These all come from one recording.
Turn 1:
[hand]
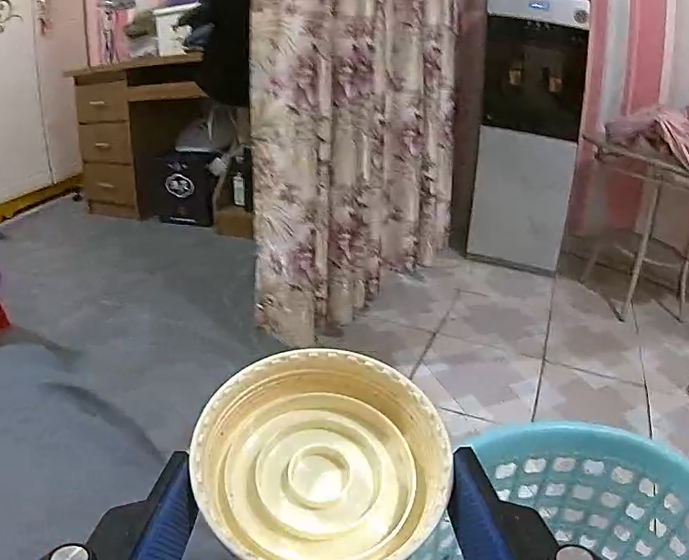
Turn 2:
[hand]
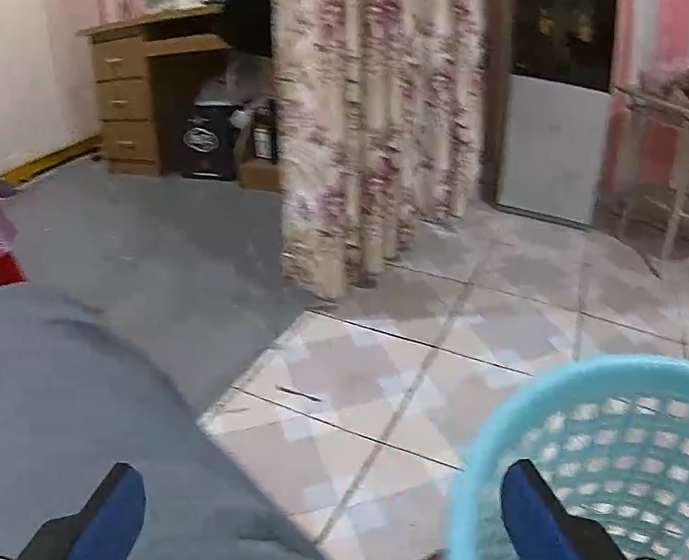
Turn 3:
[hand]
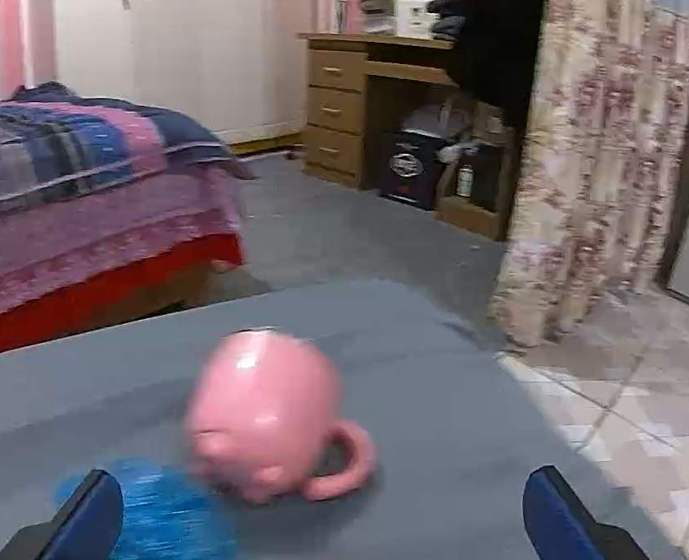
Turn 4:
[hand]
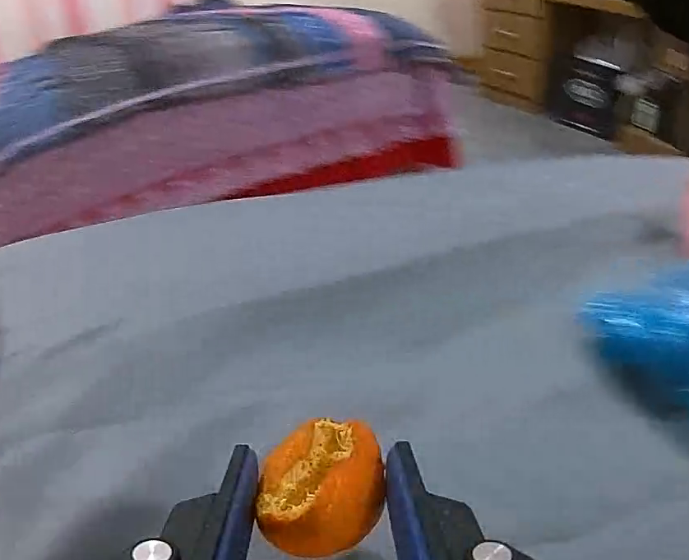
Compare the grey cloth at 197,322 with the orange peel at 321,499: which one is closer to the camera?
the orange peel
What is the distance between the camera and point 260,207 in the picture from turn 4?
32.3 cm
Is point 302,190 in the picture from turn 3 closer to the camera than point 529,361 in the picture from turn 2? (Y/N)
N
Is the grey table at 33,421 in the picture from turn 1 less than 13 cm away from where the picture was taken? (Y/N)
N
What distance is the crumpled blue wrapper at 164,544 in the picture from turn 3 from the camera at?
18.8 cm
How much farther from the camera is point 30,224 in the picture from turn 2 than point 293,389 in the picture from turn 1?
168.6 cm
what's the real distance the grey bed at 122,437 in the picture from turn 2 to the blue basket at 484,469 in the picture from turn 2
17.2 cm
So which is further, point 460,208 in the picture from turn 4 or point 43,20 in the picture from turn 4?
point 43,20 in the picture from turn 4
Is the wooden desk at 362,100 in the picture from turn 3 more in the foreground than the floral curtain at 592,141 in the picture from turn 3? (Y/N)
N
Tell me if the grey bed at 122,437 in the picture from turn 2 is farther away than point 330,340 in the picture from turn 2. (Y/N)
N
